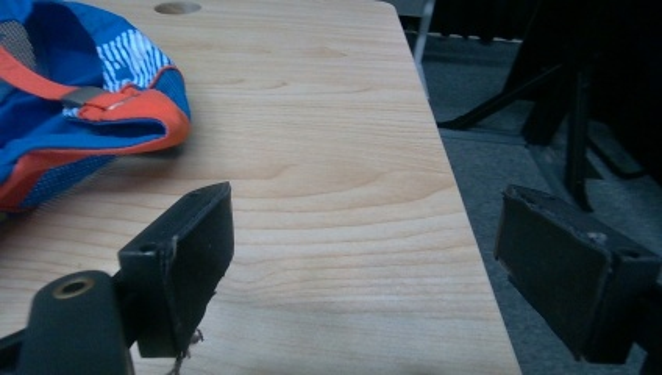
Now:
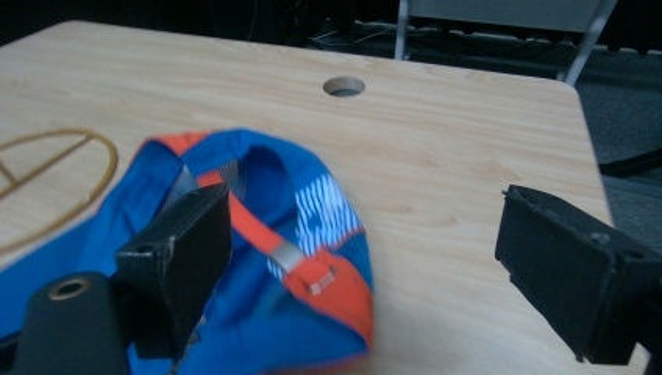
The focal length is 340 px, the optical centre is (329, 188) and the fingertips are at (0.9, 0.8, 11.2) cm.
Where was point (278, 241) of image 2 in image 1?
[75, 89]
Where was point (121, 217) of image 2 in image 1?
out of view
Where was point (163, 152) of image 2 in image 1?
out of view
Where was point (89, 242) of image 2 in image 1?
out of view
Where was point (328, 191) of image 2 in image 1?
[135, 39]
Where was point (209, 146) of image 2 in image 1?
out of view
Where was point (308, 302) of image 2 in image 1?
[103, 117]
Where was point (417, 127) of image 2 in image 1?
[252, 30]
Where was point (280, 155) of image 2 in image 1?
[74, 11]
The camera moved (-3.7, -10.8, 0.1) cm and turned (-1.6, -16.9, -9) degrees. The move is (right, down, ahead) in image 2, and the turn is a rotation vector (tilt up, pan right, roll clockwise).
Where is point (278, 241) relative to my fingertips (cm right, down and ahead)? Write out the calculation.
Same point in image 1: (75, 89)
Lens distortion: small
Without the rotation = (75, 89) rotated by (1.6, 16.9, 9) degrees = (220, 67)
Shift in y = 67 − 241 = -174 px
Pixels from centre = 67 − 188 = -121 px
Depth = (focal length × move down − pixels from centre × move ahead) / shift = (340 × (-10.8) − (-121) × 0.1) / (-174) = (-3672 − (-12.1)) / (-174) = -3659.9 / (-174) = 21.0 cm
Right of the camera = (x − centre x) × depth / focal length = (278 − 329) × 21.0 / 340 = -3.1 cm
Down from the camera = (y − centre y) × depth / focal length = (241 − 188) × 21.0 / 340 = 3.3 cm
Offset = (right, down, depth) − fingertips = (-3.1, 3.3, 21.0) − (0.9, 0.8, 11.2) = (-4.0, 2.5, 9.8) cm
Is that point where the fingertips would close? no
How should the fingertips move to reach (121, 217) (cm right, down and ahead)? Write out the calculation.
Same point in image 1: out of view, so can't triangulate
Depth ≈ 21.7 cm
Right of the camera = (x − centre x) × depth / focal length = (121 − 329) × 21.7 / 340 = -13.3 cm
Down from the camera = (y − centre y) × depth / focal length = (217 − 188) × 21.7 / 340 = 1.9 cm
Offset = (right, down, depth) − fingertips = (-13.3, 1.9, 21.7) − (0.9, 0.8, 11.2) = (-14.2, 1.1, 10.5) cm
Is that point where the fingertips would close? no
